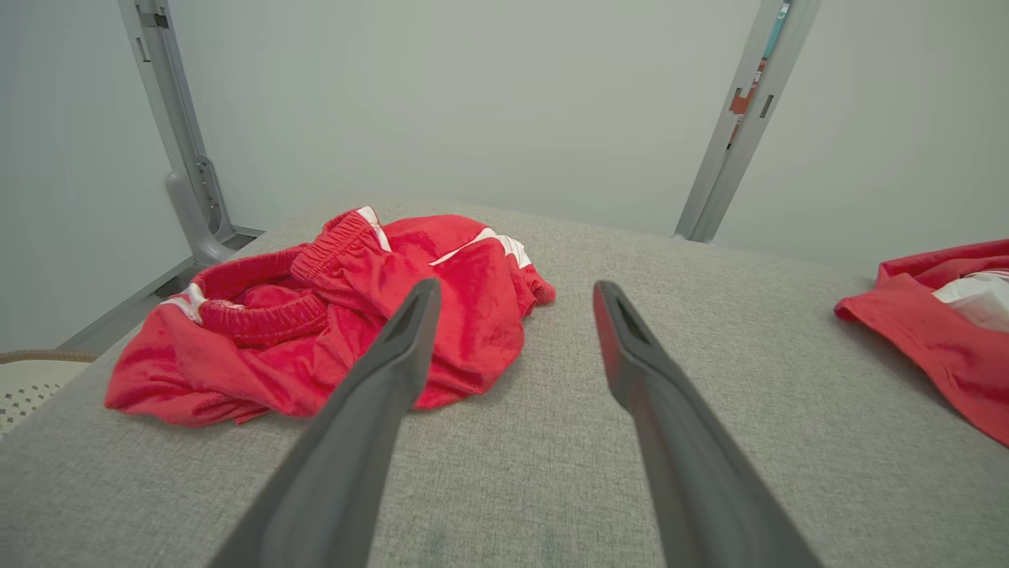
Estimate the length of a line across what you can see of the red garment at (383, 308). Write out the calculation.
Physical size ≈ 24.9 cm
Endpoints: (142, 327), (554, 296)
Size in the image = sqrt((554 - 142)^2 + (327 - 296)^2) = 413 px
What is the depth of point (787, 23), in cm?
53.0
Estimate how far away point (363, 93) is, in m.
0.67
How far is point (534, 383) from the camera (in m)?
0.22
